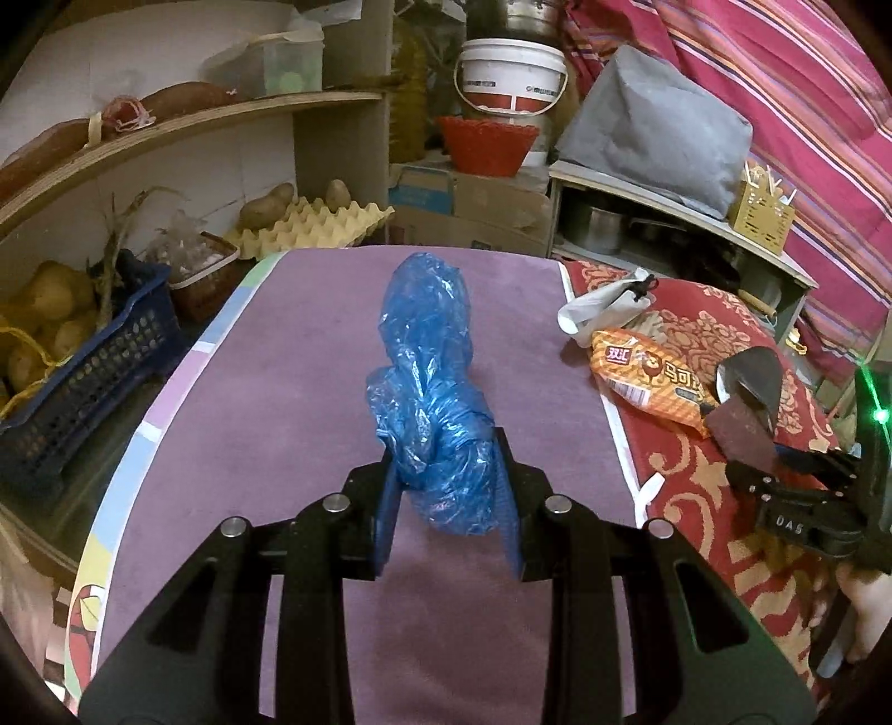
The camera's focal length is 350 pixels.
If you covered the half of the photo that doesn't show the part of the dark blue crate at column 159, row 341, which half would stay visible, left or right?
Left.
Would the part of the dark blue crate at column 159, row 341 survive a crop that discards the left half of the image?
No.
